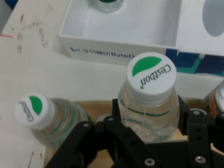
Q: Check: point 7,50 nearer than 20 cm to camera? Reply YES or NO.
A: NO
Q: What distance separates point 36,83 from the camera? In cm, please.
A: 41.9 cm
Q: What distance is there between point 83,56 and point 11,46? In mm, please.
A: 174 mm
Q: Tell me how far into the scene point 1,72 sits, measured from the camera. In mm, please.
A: 440 mm
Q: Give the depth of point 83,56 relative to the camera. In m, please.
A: 0.410 m
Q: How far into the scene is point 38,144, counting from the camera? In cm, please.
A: 37.0 cm
